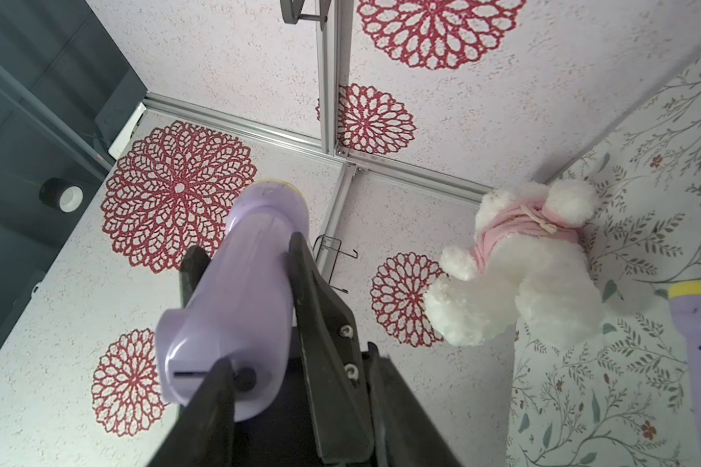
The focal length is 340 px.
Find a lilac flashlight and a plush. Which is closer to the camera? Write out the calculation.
Lilac flashlight: pixel (234, 322), depth ≈ 9.2 cm
Plush: pixel (527, 218), depth ≈ 48.1 cm
Depths: 9.2 < 48.1
Answer: lilac flashlight
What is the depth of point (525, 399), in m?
0.50
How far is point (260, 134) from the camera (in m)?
0.85
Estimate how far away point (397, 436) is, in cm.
6.4
